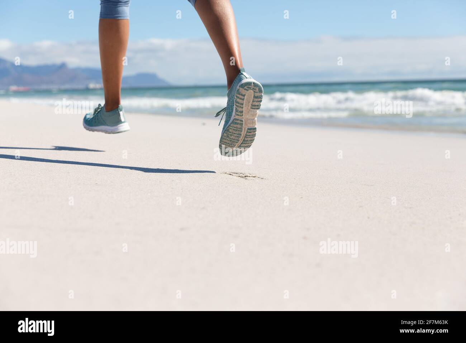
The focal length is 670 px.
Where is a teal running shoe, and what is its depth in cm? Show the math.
Position in the image: (240, 114)
Opposite edges: (232, 155), (248, 75)
Size in pixels = sqrt((248 - 232)^2 + (155 - 75)^2) = 82 px
Actual size ≈ 25.0 cm
Distance from the camera = focal length * actual size / size in pixels = 670 * 25.0 / 82 = 204.3 cm
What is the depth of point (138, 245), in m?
1.49
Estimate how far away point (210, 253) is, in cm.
147.4
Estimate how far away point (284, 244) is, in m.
1.52
